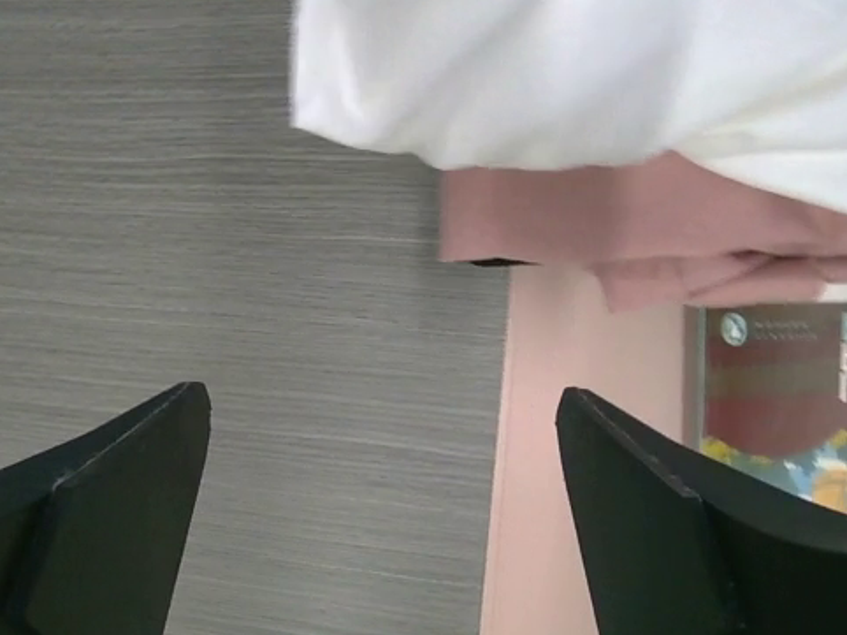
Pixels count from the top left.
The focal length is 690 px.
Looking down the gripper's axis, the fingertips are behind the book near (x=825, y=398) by 0.047 m.
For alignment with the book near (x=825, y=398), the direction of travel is right.
